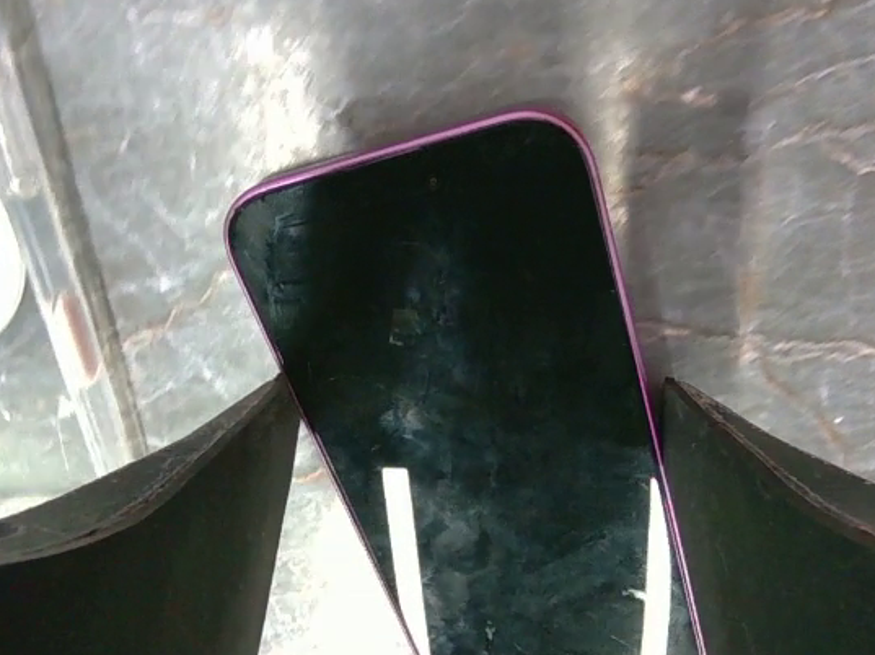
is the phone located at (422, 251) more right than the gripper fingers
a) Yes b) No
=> b
